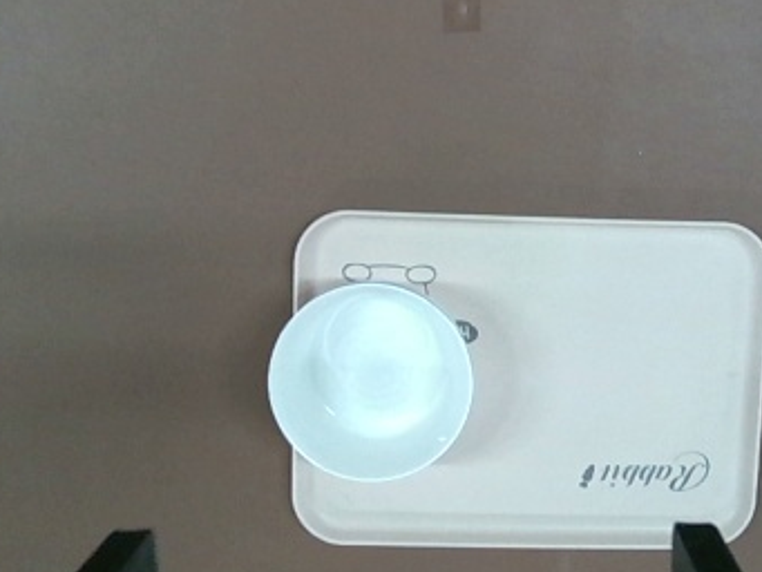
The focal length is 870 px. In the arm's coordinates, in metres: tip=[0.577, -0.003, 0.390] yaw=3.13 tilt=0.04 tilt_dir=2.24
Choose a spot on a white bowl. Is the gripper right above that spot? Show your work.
White bowl: pixel (369, 367)
Where the gripper would land: (443, 240)
Offset right in the picture ≈ -0.048 m
Offset up in the picture ≈ -0.078 m
Picture right, in the arm's axes = (cos(yaw), sin(yaw)) = (cos(3.13), sin(3.13)) = (-1.000, 0.012)
Picture up, in the arm's axes = (-sin(yaw), cos(yaw)) = (-0.012, -1.000)
Move = offset right × picture right + offset up × picture up = -0.048 × (-1.000, 0.012) + (-0.078) × (-0.012, -1.000) = (0.049, 0.077) m
New position = tip + move = (0.577, -0.003) + (0.049, 0.077) = (0.626, 0.074) m
Distance to move = √(0.049² + 0.077²) = 0.091 m
Lined up (within 0.02 m)? 0.091 ≥ 0.02, so no
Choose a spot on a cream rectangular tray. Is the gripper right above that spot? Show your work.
Cream rectangular tray: pixel (617, 334)
Where the gripper would land: (443, 240)
Offset right in the picture ≈ 0.112 m
Offset up in the picture ≈ -0.064 m
Picture right, in the arm's axes = (cos(yaw), sin(yaw)) = (cos(3.13), sin(3.13)) = (-1.000, 0.012)
Picture up, in the arm's axes = (-sin(yaw), cos(yaw)) = (-0.012, -1.000)
Move = offset right × picture right + offset up × picture up = 0.112 × (-1.000, 0.012) + (-0.064) × (-0.012, -1.000) = (-0.111, 0.065) m
New position = tip + move = (0.577, -0.003) + (-0.111, 0.065) = (0.466, 0.062) m
Distance to move = √((-0.111)² + 0.065²) = 0.129 m
Lined up (within 0.02 m)? 0.129 ≥ 0.02, so no
